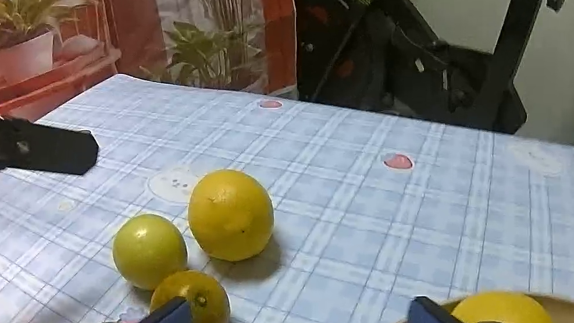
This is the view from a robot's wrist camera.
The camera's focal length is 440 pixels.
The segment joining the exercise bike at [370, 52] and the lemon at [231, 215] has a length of 39.3 in.
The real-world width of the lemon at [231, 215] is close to 2.1 in.
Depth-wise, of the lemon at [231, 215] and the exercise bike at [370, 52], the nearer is the lemon.
